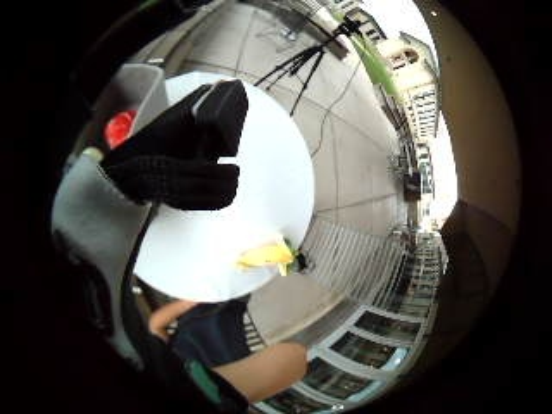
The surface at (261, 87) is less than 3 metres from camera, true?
yes
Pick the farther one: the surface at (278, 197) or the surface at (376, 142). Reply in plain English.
It would be the surface at (376, 142).
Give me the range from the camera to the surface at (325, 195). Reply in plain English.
Looks like 1.70 metres.
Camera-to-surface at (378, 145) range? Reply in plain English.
2.73 metres or so.
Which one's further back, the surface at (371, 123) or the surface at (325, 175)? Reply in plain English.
The more distant is the surface at (371, 123).
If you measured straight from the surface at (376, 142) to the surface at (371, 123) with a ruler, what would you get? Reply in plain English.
My estimate is 0.53 metres.
